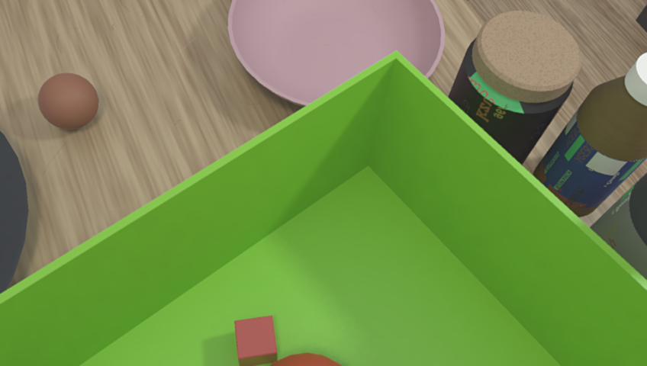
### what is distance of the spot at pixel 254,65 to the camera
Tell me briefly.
Estimated at 46.3 cm.

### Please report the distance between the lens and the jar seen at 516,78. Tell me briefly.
It's about 35.6 cm away.

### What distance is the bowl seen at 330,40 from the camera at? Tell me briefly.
Depth: 50.2 cm.

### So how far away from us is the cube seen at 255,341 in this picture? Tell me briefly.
35.6 cm or so.

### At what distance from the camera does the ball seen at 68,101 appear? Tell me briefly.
About 41.7 cm from the camera.

